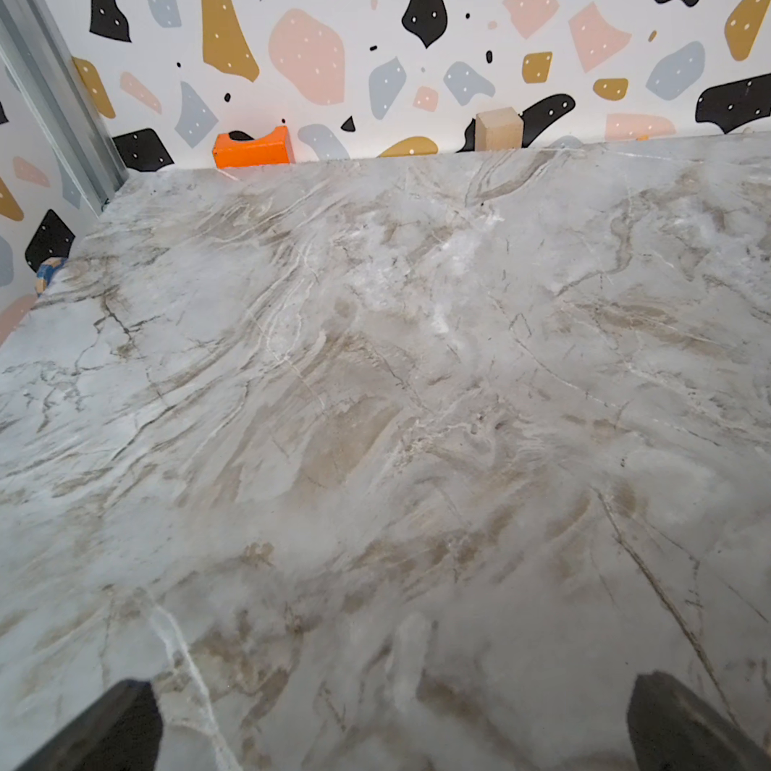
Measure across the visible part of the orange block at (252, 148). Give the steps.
Physical span ≈ 6.4 cm
Edge pixels: (212, 155), (291, 143)
Apparent span = √((291 − 212)² + (155 − 143)²) = 80 px
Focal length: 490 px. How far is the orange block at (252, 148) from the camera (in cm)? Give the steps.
Distance from the camera = focal length × physical span ÷ apparent span = 490 × 6.4 ÷ 80 = 39.2 cm
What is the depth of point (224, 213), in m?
0.354
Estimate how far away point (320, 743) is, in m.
0.155
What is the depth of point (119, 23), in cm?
34.8
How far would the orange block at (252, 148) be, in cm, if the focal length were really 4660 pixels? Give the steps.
Distance from the camera = focal length × physical span ÷ apparent span = 4660 × 6.4 ÷ 80 = 372.8 cm
